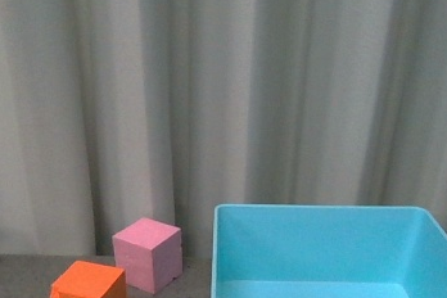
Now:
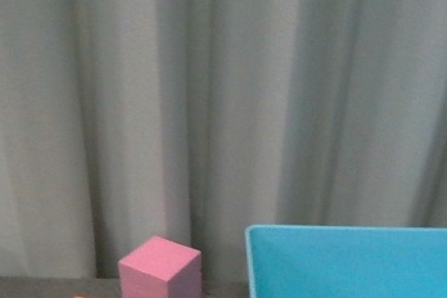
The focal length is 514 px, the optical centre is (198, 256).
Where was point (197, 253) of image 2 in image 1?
[177, 230]
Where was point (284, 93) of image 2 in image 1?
[247, 97]
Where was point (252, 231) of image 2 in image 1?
[220, 209]
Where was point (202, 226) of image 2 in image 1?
[186, 214]
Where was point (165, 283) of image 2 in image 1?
[149, 251]
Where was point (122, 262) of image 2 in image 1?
[116, 236]
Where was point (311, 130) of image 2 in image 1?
[273, 129]
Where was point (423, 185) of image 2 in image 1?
[367, 174]
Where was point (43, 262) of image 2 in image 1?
[50, 241]
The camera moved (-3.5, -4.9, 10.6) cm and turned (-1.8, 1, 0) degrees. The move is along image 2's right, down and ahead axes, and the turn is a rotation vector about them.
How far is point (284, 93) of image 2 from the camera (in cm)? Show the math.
In image 1: (247, 97)
Lens distortion: small
With the camera's turn undone = (247, 97) rotated by (1.8, -1, 0) degrees = (238, 79)
Disparity in x = 238 − 284 = -46 px
Pixels from centre = 238 − 198 = 40 px
Depth = (focal length × move right − pixels from centre × move ahead) ÷ disparity = (514 × (-3.5) − 40 × 10.6) ÷ (-46) = (-1799 − 424) ÷ (-46) = -2223 ÷ (-46) = 48.3 cm
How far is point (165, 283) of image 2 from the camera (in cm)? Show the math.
In image 1: (149, 251)
Lens distortion: small
With the camera's turn undone = (149, 251) rotated by (1.8, -1, 0) degrees = (140, 235)
Disparity in y = 235 − 283 = -48 px
Pixels from centre = 235 − 256 = -21 px
Depth = (focal length × move down − pixels from centre × move ahead) ÷ disparity = (514 × (-4.9) − (-21) × 10.6) ÷ (-48) = (-2518.6 − (-222.6)) ÷ (-48) = -2296 ÷ (-48) = 47.8 cm
